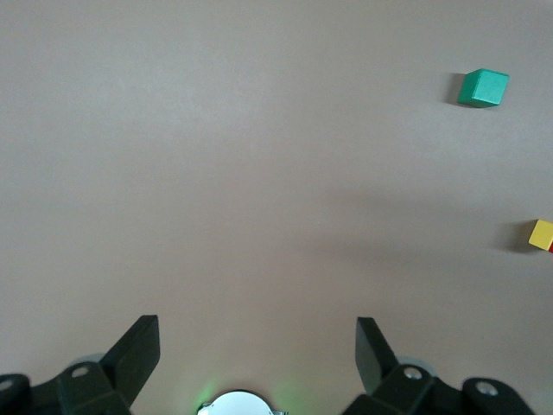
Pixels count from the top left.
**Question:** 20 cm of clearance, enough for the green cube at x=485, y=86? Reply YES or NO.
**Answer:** YES

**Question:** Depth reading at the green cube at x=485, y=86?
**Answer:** 54.6 cm

